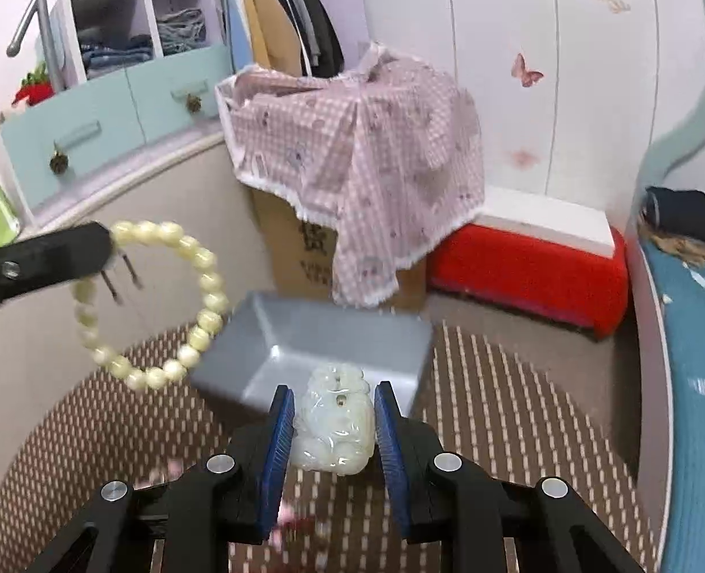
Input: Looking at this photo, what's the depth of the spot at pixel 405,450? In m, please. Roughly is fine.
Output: Looks like 0.08 metres.
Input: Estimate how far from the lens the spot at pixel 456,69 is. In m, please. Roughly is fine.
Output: The spot at pixel 456,69 sits about 1.16 metres away.
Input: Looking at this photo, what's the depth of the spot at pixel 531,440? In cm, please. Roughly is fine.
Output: Its depth is about 21 centimetres.
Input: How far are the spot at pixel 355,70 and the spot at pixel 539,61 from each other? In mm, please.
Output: The distance is about 707 millimetres.
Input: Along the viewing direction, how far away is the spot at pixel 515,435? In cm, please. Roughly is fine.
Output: It's roughly 22 centimetres from the lens.
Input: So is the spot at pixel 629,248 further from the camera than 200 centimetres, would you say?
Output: nope
